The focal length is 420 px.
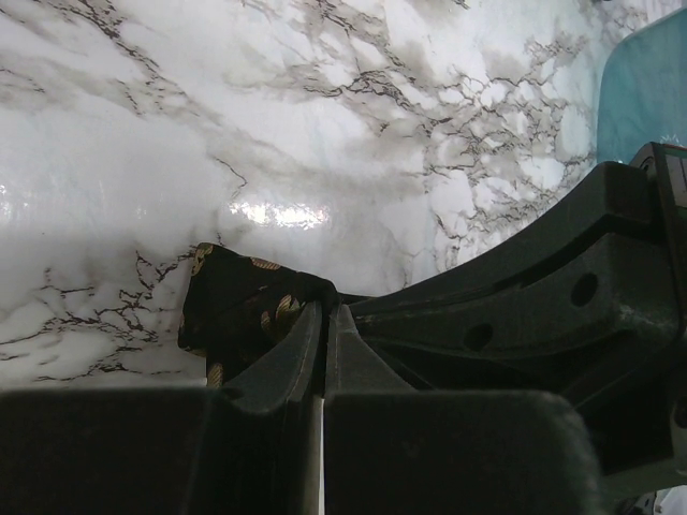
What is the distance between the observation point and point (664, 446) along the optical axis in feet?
0.283

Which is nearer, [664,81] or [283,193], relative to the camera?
[283,193]

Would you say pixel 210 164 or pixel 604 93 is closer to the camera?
pixel 210 164

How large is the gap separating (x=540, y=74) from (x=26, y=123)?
0.330 metres

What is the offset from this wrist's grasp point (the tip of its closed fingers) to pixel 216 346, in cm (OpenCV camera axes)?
(-3.6, 0.9, -1.2)

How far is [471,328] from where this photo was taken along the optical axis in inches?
4.59

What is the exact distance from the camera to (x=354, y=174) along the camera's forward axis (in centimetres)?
19.6

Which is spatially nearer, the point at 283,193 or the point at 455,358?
the point at 455,358

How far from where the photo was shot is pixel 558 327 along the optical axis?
0.294 ft

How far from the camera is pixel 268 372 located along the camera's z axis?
0.087 m

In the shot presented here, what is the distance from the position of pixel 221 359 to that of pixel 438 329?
0.233ft

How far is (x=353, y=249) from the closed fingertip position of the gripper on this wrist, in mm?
54

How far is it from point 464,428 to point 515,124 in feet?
1.004

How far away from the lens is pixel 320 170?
184 millimetres

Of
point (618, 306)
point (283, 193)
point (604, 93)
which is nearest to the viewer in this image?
point (618, 306)

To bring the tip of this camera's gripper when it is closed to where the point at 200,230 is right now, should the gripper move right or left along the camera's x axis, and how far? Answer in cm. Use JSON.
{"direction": "left", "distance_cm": 4.6}

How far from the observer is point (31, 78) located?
0.384 ft

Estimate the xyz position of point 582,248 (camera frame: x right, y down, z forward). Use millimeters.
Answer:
(56, -3, 99)

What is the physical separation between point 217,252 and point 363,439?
0.121 m

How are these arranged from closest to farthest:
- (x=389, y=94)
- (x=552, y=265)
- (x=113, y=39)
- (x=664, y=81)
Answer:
(x=552, y=265) < (x=113, y=39) < (x=389, y=94) < (x=664, y=81)

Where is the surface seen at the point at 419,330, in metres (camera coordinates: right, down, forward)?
(0.023, 0.021, 0.132)

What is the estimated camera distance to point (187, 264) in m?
0.146

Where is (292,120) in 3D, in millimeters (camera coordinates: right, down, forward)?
(-22, -59, 174)

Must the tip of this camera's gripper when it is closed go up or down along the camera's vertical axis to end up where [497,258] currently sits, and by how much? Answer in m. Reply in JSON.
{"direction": "up", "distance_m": 0.020}

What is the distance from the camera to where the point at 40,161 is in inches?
4.66

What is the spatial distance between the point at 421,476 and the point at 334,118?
178mm

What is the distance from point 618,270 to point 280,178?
0.125 m
